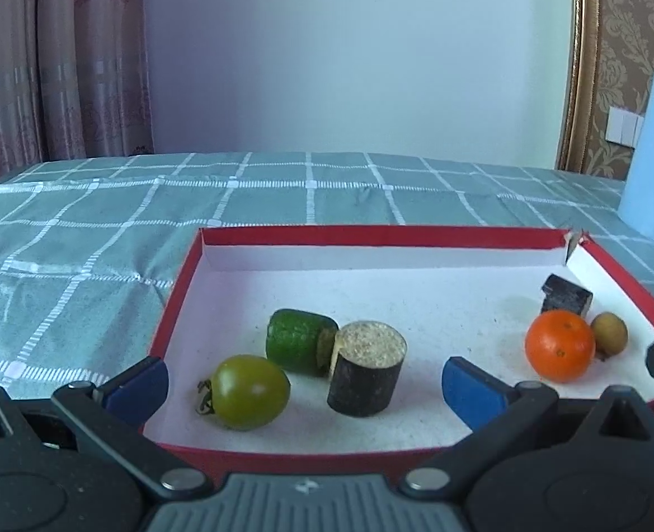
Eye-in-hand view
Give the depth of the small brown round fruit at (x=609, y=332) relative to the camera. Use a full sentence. The z-distance from the camera to the small brown round fruit at (x=609, y=332) is 22.3 centimeters.
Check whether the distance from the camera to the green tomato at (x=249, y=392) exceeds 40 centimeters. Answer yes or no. No.
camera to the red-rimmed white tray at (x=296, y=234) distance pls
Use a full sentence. The z-distance from the camera to the red-rimmed white tray at (x=296, y=234) is 30.2 centimeters.
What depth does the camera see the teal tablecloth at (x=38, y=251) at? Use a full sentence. From where the picture was taken, the teal tablecloth at (x=38, y=251) is about 31.2 centimeters away.
